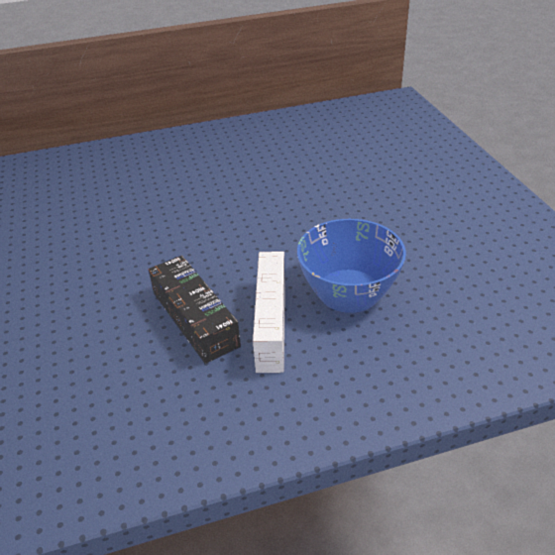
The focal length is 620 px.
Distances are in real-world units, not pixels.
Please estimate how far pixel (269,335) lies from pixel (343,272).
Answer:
~15.4cm
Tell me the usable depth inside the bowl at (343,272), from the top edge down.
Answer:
~5.1cm
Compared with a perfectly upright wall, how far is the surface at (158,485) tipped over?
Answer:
~90°
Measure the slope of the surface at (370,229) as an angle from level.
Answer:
~78°
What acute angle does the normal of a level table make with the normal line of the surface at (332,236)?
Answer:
~73°
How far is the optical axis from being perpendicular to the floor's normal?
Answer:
~41°
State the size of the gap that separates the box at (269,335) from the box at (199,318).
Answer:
~1.6cm
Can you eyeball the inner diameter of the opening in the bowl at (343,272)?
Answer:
~10.1cm
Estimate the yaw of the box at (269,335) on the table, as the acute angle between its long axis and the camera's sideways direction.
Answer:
~89°
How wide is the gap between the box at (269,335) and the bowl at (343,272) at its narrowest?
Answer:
~1.6cm
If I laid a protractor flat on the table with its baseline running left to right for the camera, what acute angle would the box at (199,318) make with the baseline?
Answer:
~58°
